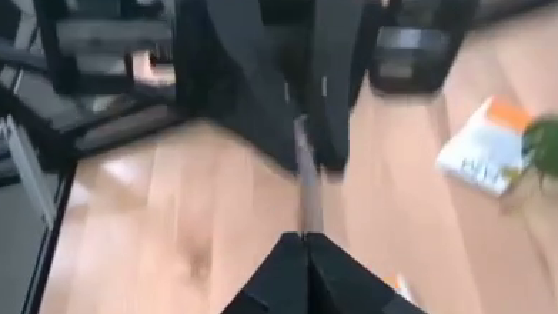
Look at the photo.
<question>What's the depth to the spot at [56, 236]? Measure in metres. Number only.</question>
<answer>0.583</answer>
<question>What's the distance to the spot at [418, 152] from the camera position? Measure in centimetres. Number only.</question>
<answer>44.4</answer>
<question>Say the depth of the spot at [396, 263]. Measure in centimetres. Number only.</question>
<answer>38.9</answer>
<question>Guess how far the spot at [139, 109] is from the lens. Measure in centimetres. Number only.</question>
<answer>63.5</answer>
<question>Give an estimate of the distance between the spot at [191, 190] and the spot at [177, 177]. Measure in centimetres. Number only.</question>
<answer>3.3</answer>
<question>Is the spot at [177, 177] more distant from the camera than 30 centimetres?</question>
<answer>Yes</answer>
